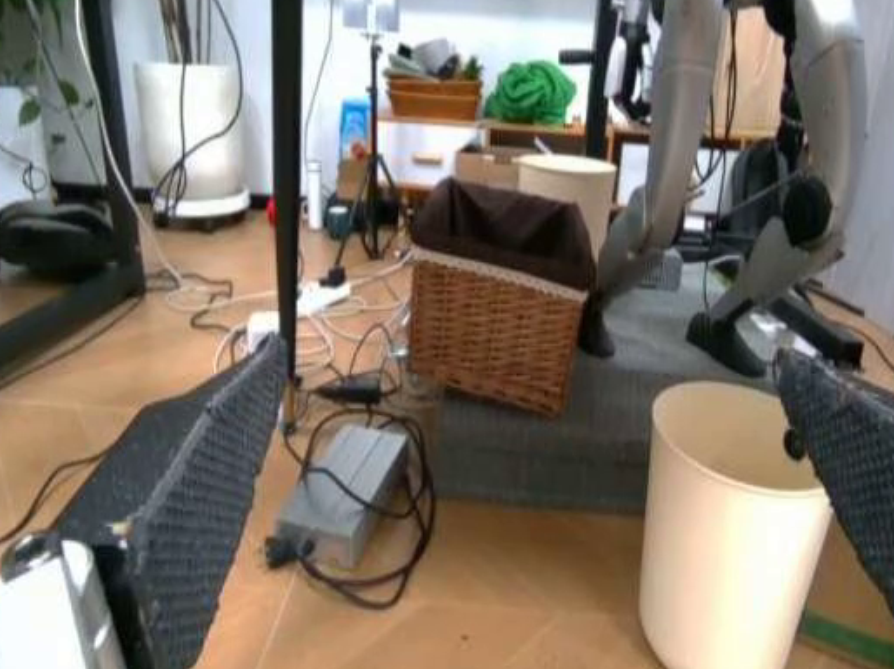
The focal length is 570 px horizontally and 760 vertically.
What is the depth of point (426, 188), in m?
2.38
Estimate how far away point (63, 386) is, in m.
1.26
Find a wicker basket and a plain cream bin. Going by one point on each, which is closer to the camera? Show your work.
Wicker basket: pixel (493, 329), depth ≈ 99.5 cm
Plain cream bin: pixel (740, 511), depth ≈ 61.9 cm
Compare the depths: 61.9 < 99.5
Closer: plain cream bin
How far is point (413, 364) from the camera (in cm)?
103.6
